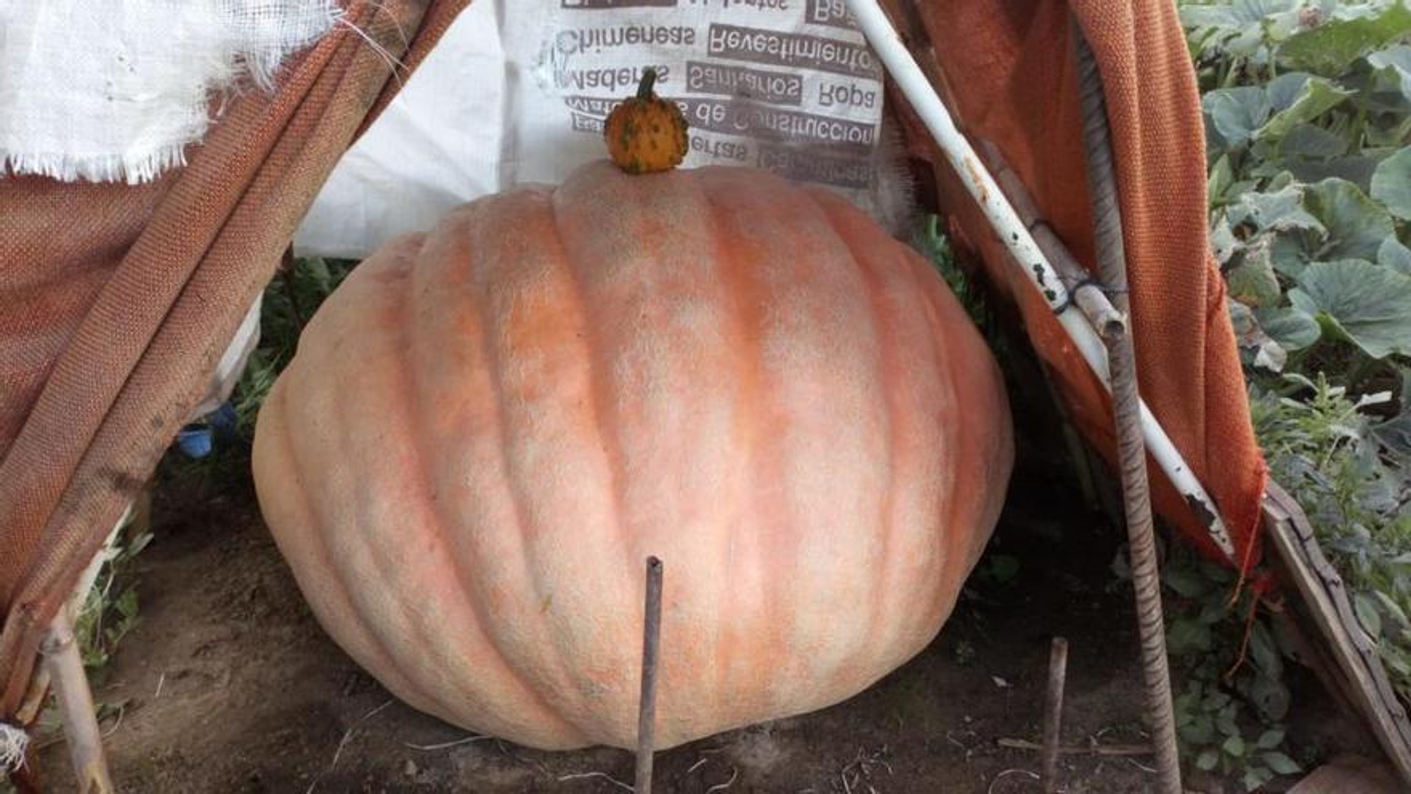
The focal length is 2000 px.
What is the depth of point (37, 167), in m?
2.763
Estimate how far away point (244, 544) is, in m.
4.196
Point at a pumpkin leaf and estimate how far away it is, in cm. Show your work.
Location: (1347, 220)
Edges: (1313, 185), (1376, 255)
Span in the image = sqrt((1376 - 1313)**2 + (255 - 185)**2) = 94 px
True span ~ 19.0 cm
Distance = focal length * true span / span in the image = 2000 * 19.0 / 94 = 404.3 cm
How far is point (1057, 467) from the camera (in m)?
4.219
